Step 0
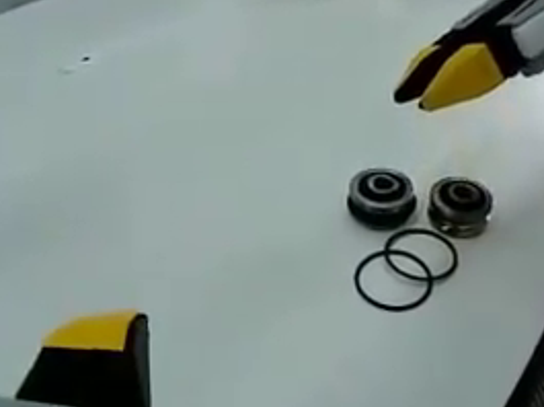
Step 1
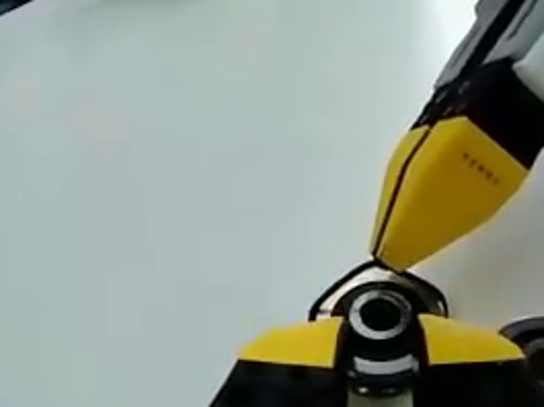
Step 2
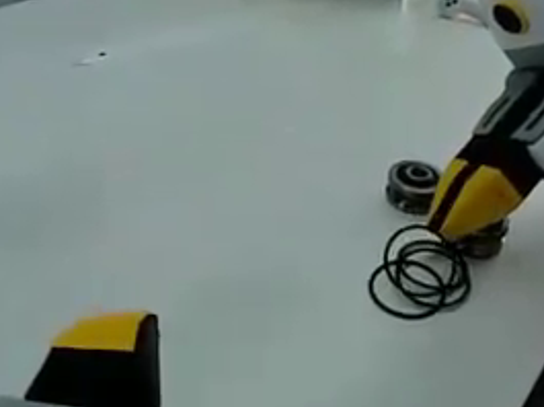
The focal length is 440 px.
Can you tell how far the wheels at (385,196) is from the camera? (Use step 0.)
approximately 26.4 cm

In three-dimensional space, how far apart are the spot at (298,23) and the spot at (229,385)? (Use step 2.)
approximately 61.5 cm

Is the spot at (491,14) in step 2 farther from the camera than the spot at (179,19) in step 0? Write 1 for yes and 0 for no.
0

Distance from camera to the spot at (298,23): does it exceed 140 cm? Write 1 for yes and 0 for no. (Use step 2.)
0

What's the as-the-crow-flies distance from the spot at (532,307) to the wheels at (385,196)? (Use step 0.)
approximately 11.3 cm

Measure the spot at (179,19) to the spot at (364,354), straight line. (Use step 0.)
approximately 60.5 cm

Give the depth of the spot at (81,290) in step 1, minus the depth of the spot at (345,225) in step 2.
-9.6 cm

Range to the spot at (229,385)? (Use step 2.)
approximately 19.3 cm

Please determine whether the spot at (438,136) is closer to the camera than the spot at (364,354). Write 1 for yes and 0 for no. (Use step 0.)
0

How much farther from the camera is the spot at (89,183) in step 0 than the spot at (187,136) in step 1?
5.5 cm

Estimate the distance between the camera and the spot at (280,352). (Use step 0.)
approximately 21.1 cm

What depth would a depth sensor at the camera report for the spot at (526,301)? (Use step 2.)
approximately 21.7 cm

